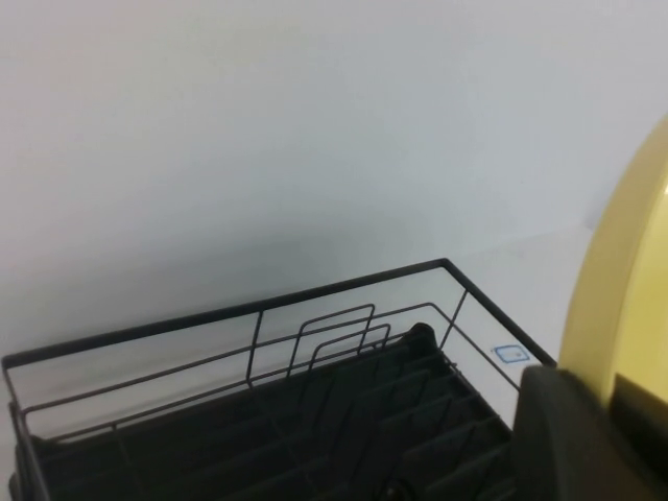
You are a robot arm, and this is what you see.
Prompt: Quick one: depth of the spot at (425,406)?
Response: 613 millimeters

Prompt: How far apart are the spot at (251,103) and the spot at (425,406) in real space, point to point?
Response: 328 millimeters

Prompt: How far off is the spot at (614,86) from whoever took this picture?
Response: 742 millimeters

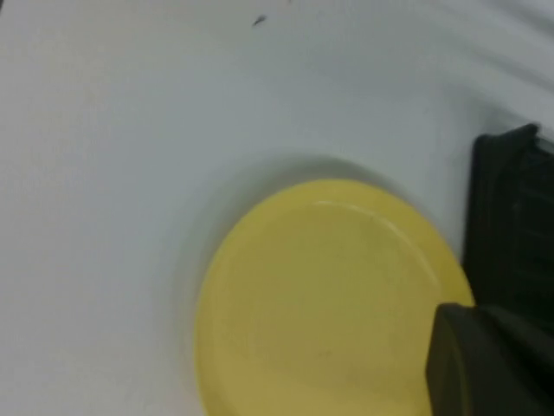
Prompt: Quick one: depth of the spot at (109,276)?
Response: 287 millimeters

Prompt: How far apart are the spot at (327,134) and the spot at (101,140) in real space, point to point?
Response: 145 millimeters

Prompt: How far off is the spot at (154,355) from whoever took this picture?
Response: 287 millimeters

